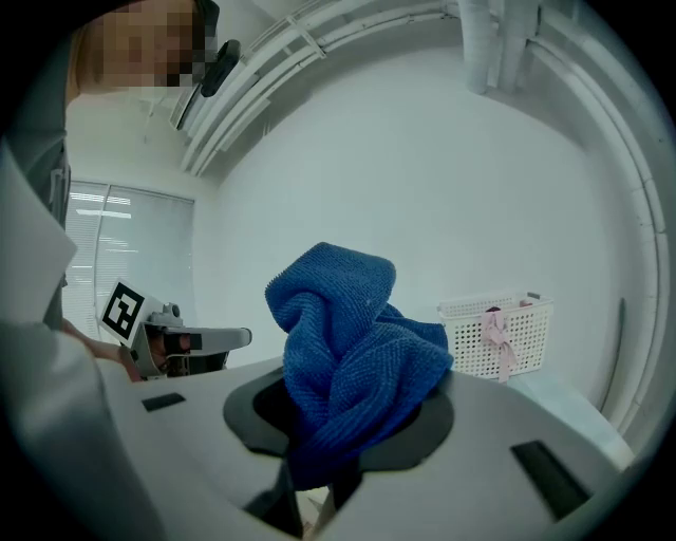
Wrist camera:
From the viewpoint of this photo, the surface at (x=193, y=274) is 143 centimetres away.
From the viewpoint of this photo, the surface at (x=452, y=215) is 56 centimetres away.
From the viewpoint of this photo, the surface at (x=482, y=260) is 50 centimetres away.
From the viewpoint of this photo, the surface at (x=390, y=156) is 68 centimetres away.
From the viewpoint of this photo, the surface at (x=475, y=171) is 49 centimetres away.
From the viewpoint of this photo, the surface at (x=242, y=188) is 137 centimetres away.
Measured from the camera, the surface at (x=477, y=332) is 33 centimetres away.
